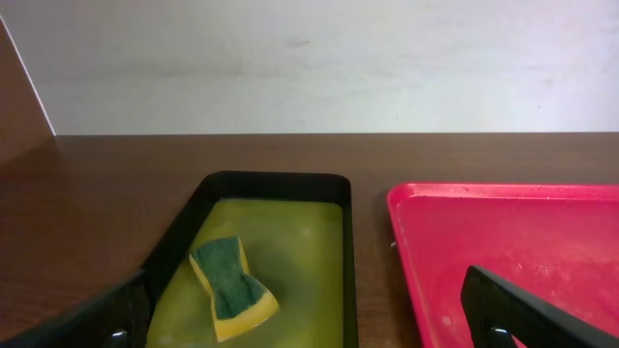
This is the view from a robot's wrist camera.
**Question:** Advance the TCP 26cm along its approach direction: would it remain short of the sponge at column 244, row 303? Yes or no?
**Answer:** No

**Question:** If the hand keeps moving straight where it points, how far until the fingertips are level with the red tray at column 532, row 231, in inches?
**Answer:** Roughly 8.9in

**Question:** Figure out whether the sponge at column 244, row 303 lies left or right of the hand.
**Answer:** Left

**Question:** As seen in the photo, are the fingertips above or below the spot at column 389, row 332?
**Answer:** Above

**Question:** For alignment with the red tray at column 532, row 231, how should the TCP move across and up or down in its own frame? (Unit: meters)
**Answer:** 0.258m to the right, 0.146m down

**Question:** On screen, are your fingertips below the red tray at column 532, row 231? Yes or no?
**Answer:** Yes

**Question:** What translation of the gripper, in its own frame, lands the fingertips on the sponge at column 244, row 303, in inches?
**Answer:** 2.1in to the left, 5.4in down, 4.5in forward

